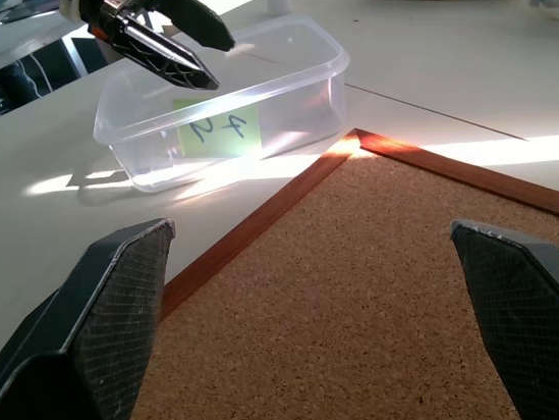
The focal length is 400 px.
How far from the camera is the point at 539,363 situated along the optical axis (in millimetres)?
68

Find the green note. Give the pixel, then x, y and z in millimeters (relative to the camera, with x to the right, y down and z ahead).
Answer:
(216, 127), at (-47, -62, 301)

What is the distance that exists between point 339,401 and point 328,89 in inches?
8.77

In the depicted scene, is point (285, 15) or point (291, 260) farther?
point (285, 15)

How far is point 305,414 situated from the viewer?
17.2cm

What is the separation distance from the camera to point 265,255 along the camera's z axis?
0.807 ft

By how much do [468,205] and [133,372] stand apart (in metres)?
0.218

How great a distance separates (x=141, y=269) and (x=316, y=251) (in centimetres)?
16.8

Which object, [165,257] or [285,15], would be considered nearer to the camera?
[165,257]

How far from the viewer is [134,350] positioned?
0.075 m

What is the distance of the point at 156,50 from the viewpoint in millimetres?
279

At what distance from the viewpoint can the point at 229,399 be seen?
7.30 inches

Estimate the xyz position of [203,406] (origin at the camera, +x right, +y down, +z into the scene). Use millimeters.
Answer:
(-36, 91, 186)

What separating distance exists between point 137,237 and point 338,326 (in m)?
0.142

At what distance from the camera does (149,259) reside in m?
0.084

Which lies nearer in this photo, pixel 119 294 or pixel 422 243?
pixel 119 294

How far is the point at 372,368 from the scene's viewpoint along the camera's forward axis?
0.591ft

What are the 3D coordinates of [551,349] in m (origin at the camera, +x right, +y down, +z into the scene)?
(0.045, 0.023, 0.065)
